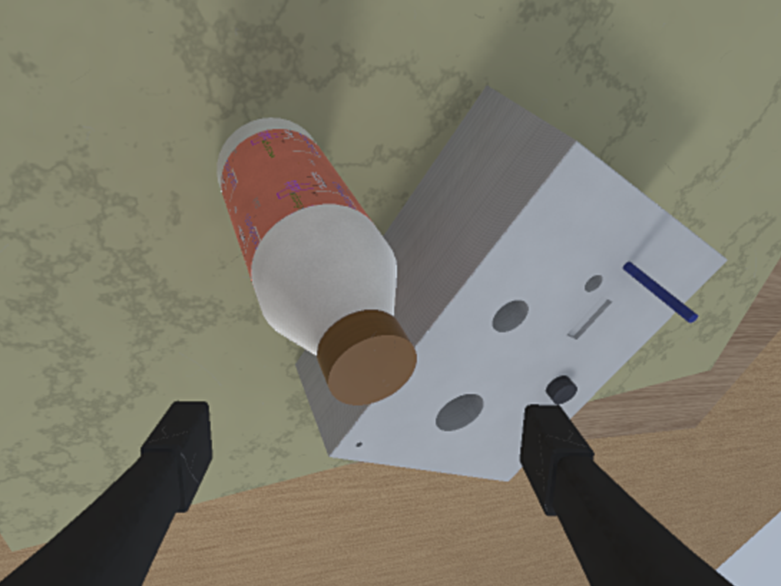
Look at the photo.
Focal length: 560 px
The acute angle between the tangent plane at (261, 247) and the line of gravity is 0 degrees.
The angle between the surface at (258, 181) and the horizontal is 90 degrees.
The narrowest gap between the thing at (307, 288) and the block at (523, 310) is 5.6 cm.
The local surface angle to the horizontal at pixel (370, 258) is 65 degrees.
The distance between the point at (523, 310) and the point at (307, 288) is 16.1 cm.
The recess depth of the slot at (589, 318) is 0.3 cm.
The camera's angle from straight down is 44 degrees.
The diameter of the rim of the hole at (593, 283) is 1.2 cm.
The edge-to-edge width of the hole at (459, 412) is 3.2 cm.
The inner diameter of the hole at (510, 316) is 2.2 cm.
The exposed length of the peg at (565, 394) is 0.9 cm.
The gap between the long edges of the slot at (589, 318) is 1.2 cm.
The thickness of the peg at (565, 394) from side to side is 1.7 cm.
